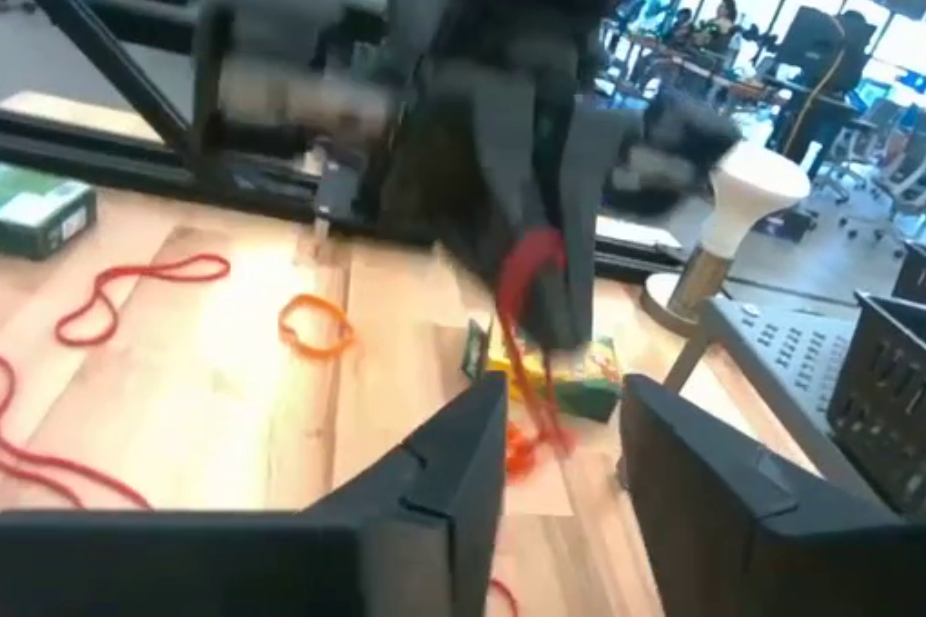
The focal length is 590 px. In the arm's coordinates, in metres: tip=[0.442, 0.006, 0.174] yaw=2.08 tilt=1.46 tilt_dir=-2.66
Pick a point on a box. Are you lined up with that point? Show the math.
Box: pixel (19, 209)
Where the gripper would land, going straight down: below the image
Offset right in the image ≈ -0.305 m
Offset up in the image ≈ 0.270 m
Image right, in the arm's axes = (cos(yaw), sin(yaw)) = (cos(2.08), sin(2.08)) = (-0.487, 0.873)
Image up, in the arm's axes = (-sin(yaw), cos(yaw)) = (-0.873, -0.487)
Move = offset right · image right + offset up · image up = -0.305 · (-0.487, 0.873) + 0.270 · (-0.873, -0.487) = (-0.087, -0.398) m
Goal = tip + move = (0.442, 0.006) + (-0.087, -0.398) = (0.355, -0.392) m
Distance to move = √((-0.087)² + (-0.398)²) = 0.407 m
Lined up (within 0.02 m)? 0.407 ≥ 0.02, so no
